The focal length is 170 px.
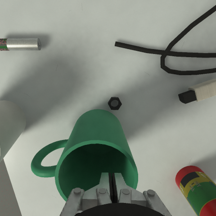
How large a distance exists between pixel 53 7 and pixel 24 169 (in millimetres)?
229

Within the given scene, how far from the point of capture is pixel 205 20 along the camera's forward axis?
219mm

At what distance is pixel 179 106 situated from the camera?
0.795 ft

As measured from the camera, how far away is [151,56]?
0.740ft

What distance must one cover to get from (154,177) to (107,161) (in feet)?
0.29

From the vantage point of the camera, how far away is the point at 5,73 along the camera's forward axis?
8.73 inches

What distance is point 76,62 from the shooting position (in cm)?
22.3

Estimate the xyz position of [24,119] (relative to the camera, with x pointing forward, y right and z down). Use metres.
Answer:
(0.230, -0.115, 0.015)

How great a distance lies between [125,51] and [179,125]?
12.7cm

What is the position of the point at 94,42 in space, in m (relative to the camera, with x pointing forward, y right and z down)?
(0.218, -0.017, -0.083)

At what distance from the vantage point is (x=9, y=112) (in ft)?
0.64

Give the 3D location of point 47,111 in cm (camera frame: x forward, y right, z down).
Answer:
(23.6, -8.5, 0.5)

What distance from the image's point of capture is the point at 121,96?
236 millimetres

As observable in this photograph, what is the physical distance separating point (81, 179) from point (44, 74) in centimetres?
13.9

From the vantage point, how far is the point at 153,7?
0.21 m

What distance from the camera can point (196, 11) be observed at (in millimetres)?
216
